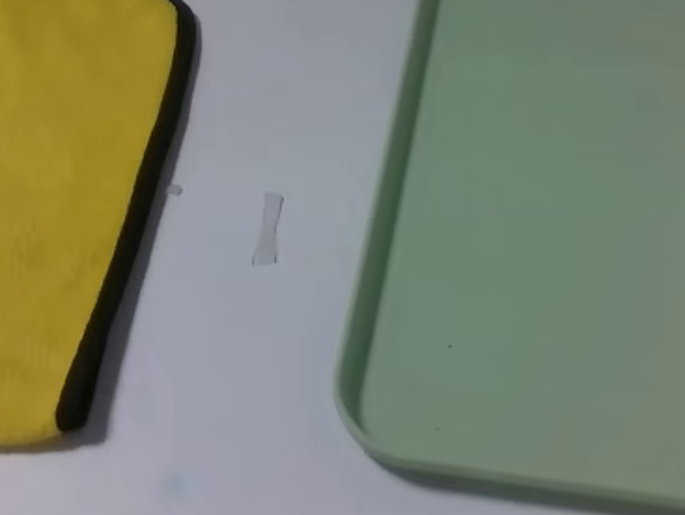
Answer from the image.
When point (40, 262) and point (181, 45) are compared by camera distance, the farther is point (181, 45).
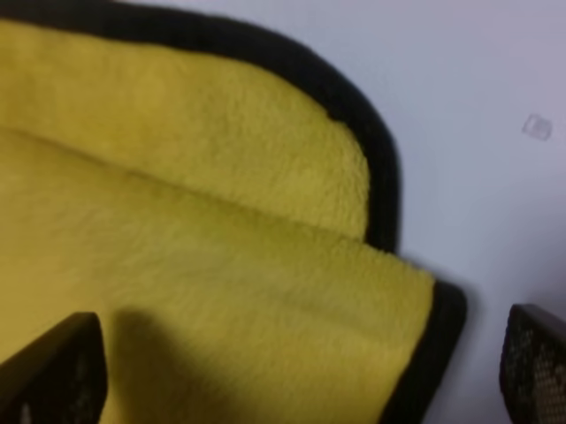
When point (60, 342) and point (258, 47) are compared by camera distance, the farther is point (258, 47).
